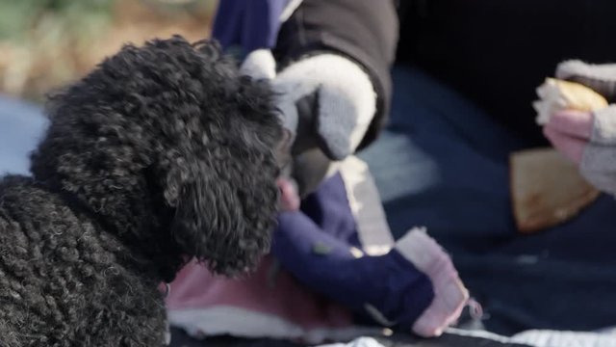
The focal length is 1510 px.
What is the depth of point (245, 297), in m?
1.364
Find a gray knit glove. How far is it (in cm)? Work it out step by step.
Pixel: (319, 109)
Opposite edges: (301, 59), (330, 171)
Apparent size = sqrt((330 - 301)^2 + (171 - 59)^2) = 116 px
Actual size ≈ 10.0 cm
Depth = focal length * actual size / apparent size = 1510 * 10.0 / 116 = 130.2 cm
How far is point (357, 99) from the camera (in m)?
1.311
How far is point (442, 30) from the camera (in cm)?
165.8
